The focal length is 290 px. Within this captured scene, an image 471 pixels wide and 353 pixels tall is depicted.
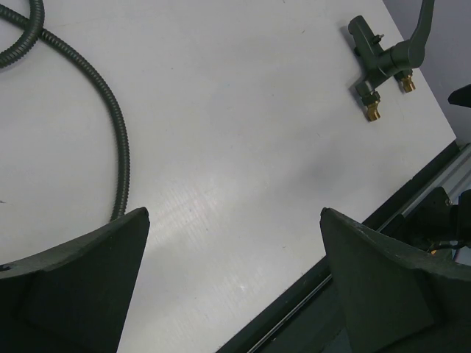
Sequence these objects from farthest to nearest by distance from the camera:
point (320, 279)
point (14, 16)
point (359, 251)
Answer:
point (320, 279) → point (14, 16) → point (359, 251)

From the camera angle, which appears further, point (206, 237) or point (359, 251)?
point (206, 237)

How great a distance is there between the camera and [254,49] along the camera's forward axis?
0.471 m

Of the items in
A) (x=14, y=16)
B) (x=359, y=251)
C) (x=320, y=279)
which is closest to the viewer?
(x=359, y=251)

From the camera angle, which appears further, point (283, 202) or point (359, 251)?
point (283, 202)

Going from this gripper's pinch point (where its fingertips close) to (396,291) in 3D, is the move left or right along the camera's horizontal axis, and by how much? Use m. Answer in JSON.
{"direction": "right", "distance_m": 0.045}

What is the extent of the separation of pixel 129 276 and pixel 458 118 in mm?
820

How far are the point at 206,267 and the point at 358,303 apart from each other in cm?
28.5

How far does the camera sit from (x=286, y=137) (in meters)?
0.460

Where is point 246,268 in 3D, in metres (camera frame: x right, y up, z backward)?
(0.013, -0.118, -0.389)

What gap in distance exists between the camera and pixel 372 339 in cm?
9.1

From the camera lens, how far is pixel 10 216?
29.5 cm

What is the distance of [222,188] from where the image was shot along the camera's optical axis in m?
0.396

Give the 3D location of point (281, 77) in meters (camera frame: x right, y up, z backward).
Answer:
(0.075, 0.174, -0.483)

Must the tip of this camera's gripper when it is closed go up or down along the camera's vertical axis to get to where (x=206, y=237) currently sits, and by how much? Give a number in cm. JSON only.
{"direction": "down", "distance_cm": 5.6}

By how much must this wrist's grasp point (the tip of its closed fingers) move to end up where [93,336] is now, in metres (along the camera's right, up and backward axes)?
(-0.046, -0.034, 0.055)

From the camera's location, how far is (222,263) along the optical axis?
37.6cm

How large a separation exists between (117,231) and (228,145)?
31.1 centimetres

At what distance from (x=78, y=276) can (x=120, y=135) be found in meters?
0.292

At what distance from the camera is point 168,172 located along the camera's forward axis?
0.372 meters

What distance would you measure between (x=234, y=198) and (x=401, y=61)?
15.29 inches

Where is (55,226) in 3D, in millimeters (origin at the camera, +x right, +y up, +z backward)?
(-197, -49, -309)

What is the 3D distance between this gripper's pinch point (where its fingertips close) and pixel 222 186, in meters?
0.248

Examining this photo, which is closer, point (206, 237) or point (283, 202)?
point (206, 237)

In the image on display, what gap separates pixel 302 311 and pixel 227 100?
323mm

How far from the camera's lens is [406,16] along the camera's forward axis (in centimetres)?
66.6

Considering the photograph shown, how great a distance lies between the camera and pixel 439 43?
0.646 meters
